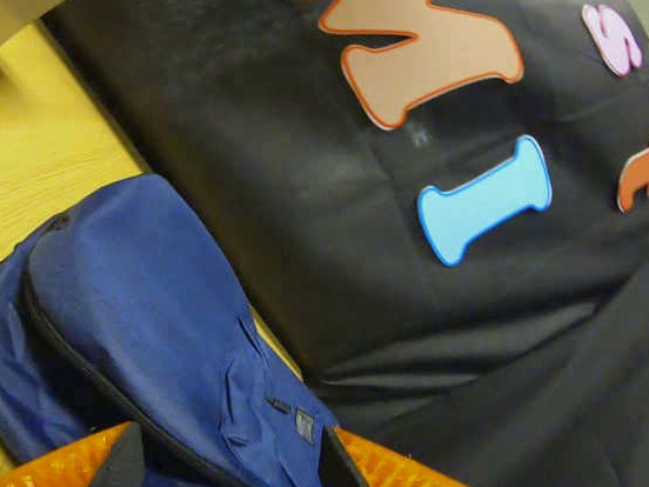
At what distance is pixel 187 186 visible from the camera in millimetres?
531

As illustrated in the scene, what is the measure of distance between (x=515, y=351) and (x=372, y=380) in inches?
15.49

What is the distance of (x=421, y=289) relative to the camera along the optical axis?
2.218 feet

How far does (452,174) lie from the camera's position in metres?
0.59

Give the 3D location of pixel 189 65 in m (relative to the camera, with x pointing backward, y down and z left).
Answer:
(-0.450, -0.285, 0.170)

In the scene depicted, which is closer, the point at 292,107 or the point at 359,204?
the point at 292,107

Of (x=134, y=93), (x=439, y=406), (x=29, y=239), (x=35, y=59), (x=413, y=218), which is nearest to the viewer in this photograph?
(x=29, y=239)

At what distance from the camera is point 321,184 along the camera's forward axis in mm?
552

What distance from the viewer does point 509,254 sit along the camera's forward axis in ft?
2.30

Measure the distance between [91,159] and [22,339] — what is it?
11.76 inches

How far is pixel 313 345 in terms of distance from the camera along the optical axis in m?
0.68

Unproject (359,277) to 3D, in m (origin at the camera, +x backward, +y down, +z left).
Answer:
(-0.629, 0.062, -0.059)

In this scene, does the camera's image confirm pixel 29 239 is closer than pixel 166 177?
Yes

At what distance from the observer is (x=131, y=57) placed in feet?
1.43

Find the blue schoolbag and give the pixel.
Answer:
(149,347)

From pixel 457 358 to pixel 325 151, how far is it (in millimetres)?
588

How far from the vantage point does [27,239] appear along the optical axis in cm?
18.2

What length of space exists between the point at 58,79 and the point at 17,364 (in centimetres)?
45.2
